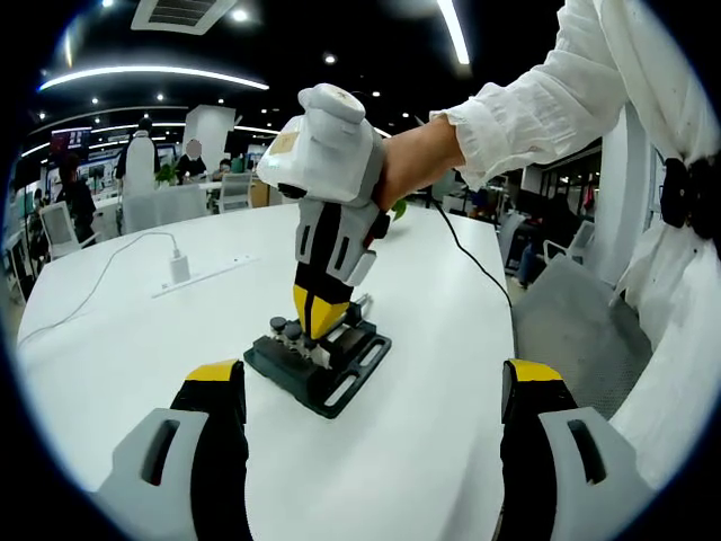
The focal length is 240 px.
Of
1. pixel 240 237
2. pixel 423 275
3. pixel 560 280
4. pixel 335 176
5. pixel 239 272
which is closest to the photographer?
pixel 335 176

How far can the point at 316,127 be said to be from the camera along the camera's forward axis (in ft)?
0.387

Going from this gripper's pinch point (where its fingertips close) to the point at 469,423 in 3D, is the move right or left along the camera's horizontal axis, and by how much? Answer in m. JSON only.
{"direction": "right", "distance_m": 0.104}

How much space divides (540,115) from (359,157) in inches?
7.22

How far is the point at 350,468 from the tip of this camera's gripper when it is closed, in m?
0.123

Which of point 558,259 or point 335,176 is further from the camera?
point 558,259

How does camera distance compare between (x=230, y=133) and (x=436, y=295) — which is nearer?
(x=436, y=295)

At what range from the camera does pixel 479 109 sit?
16.6 centimetres

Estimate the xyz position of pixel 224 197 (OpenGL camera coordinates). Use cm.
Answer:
(-199.2, 90.2, -274.1)

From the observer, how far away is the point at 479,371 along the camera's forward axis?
11.00 inches

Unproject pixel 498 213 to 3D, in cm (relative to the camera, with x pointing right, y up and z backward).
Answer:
(275.4, 107.3, -450.7)

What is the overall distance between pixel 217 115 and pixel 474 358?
273.16 inches

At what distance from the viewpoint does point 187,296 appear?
0.337m

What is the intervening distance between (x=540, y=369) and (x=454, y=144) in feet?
0.598

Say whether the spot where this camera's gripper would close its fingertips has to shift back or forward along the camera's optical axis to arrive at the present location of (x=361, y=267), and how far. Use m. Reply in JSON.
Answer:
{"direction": "forward", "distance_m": 0.067}

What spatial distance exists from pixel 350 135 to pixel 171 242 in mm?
756

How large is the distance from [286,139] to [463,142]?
0.145m

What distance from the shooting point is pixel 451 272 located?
2.065 feet

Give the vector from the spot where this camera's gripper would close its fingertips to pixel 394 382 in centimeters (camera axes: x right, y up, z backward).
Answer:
(2.6, -8.2, -14.0)

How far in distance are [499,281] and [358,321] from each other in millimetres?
475

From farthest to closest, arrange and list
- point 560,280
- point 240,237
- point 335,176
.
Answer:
1. point 240,237
2. point 560,280
3. point 335,176

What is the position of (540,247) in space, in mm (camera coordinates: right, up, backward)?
(1996, 190, -2277)

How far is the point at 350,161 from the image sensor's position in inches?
5.59

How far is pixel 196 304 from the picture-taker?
12.74 inches

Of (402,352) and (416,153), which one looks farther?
(402,352)

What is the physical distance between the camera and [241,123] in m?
5.007

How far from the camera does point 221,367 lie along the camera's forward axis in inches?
3.10
